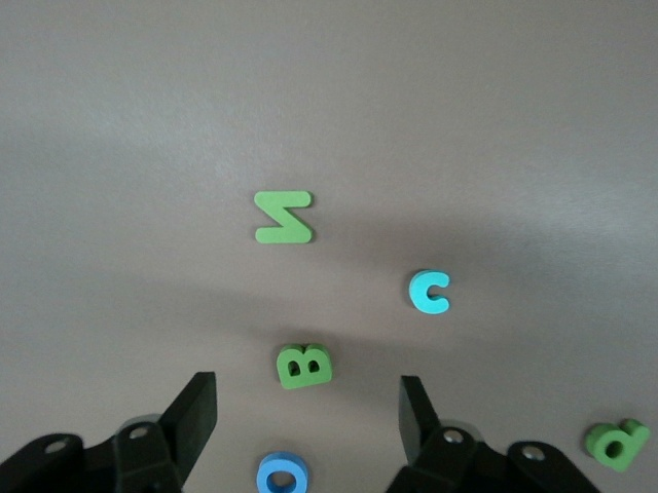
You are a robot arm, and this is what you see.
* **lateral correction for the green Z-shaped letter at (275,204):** left
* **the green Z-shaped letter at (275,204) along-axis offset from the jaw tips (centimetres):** 6.8
